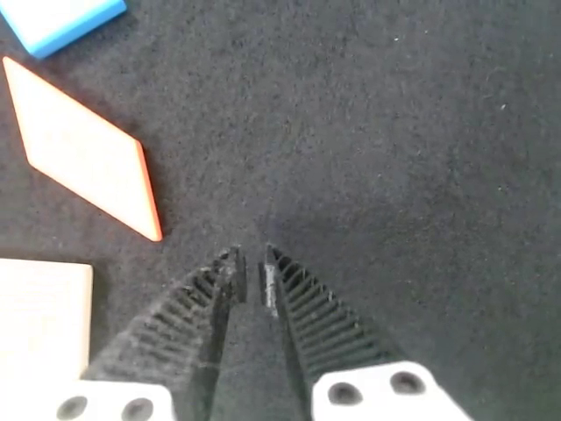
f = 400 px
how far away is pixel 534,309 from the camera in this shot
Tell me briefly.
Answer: Looks like 0.159 m.
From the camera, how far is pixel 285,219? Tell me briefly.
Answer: 0.149 m, roughly.
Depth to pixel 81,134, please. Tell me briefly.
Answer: About 0.134 m.
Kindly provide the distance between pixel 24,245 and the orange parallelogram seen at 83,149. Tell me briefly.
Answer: Just about 0.041 m.
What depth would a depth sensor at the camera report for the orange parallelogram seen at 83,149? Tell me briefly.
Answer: 0.135 m, roughly.
